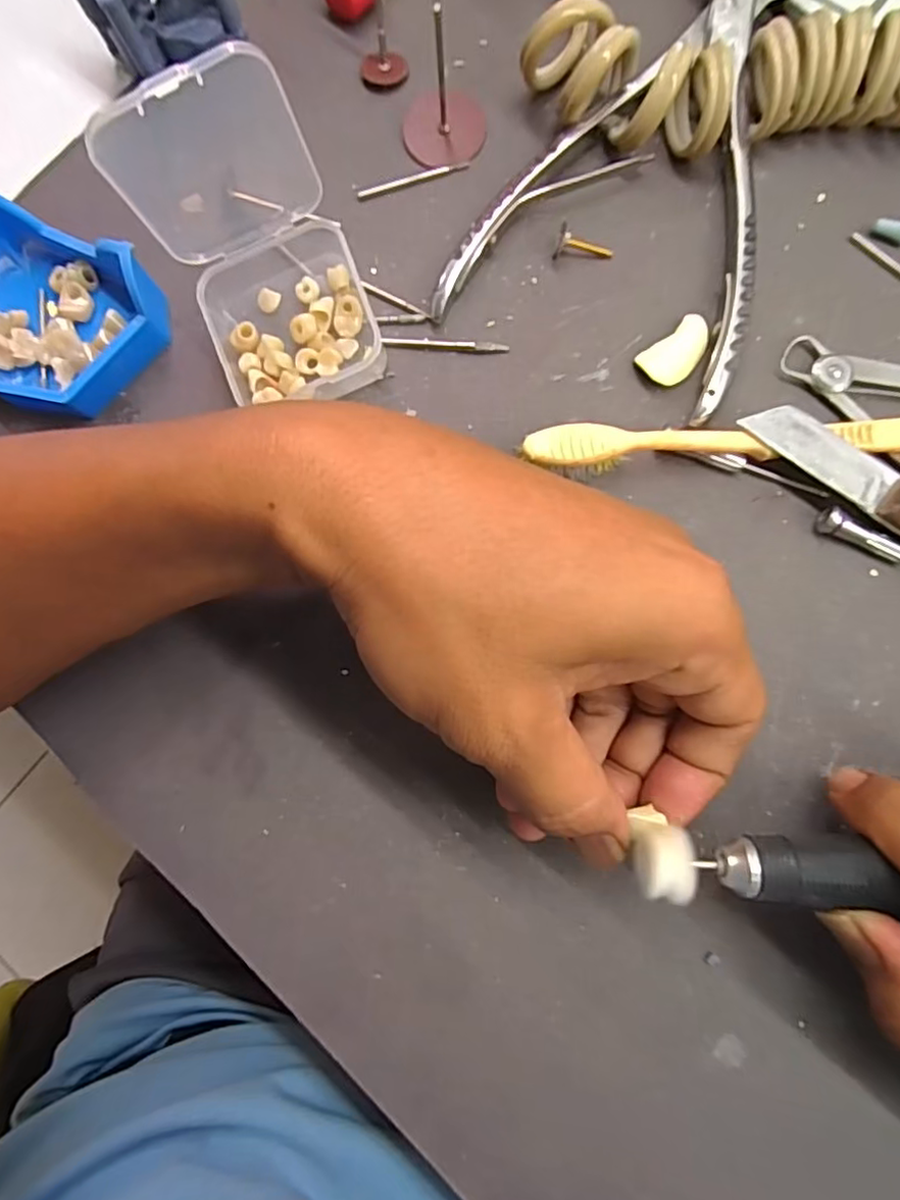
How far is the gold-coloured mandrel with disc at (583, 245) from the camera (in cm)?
22.3
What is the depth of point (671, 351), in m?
0.21
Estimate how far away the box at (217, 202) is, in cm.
22.2
